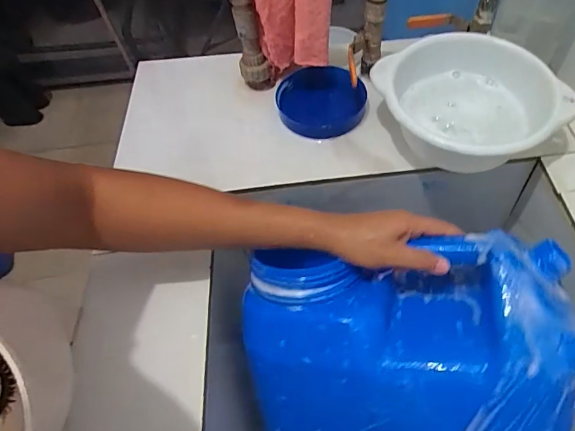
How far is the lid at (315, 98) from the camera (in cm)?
57.7
